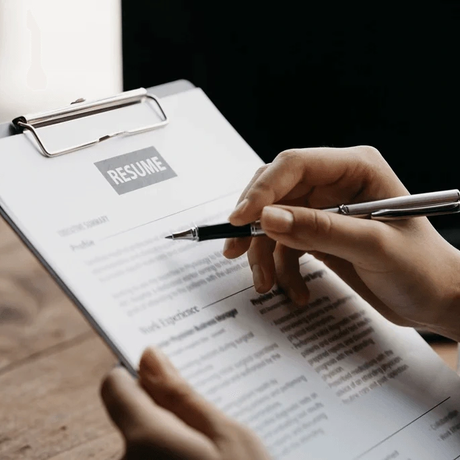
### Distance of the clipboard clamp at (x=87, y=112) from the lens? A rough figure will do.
74 cm.

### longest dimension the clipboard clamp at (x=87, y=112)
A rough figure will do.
11 cm.

